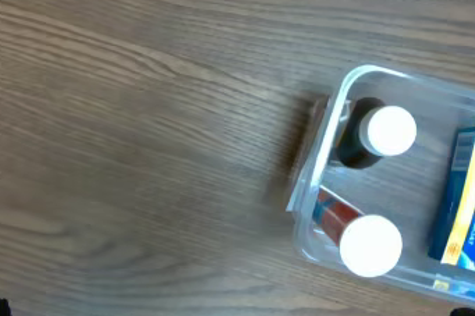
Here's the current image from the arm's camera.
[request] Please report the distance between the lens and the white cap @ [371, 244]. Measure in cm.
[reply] Somewhere near 24.5 centimeters.
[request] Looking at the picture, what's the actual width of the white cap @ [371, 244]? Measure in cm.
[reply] Something like 3.4 centimeters.
